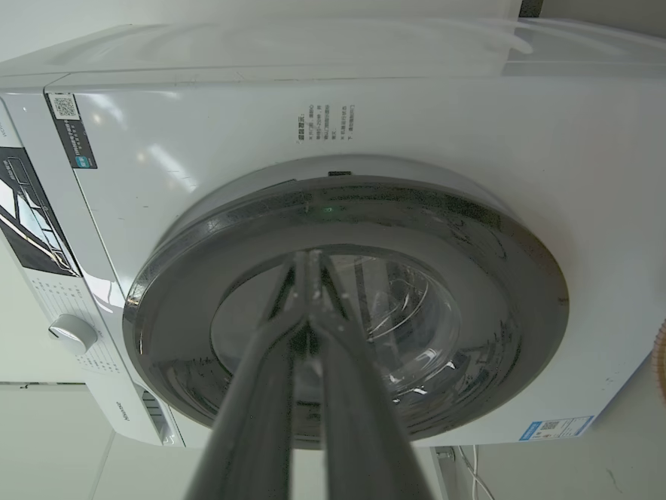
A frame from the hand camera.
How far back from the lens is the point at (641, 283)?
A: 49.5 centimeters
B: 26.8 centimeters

A: 49.5 centimeters

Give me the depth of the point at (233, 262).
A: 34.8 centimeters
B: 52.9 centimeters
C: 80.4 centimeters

A: 34.8 centimeters

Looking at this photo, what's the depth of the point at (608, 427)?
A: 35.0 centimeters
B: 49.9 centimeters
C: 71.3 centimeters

C: 71.3 centimeters

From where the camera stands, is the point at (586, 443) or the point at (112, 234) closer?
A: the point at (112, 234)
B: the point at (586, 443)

A: the point at (112, 234)

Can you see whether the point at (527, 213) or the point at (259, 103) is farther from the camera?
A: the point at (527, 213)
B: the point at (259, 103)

A: the point at (527, 213)

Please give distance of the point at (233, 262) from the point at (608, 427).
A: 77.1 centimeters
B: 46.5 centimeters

A: 77.1 centimeters

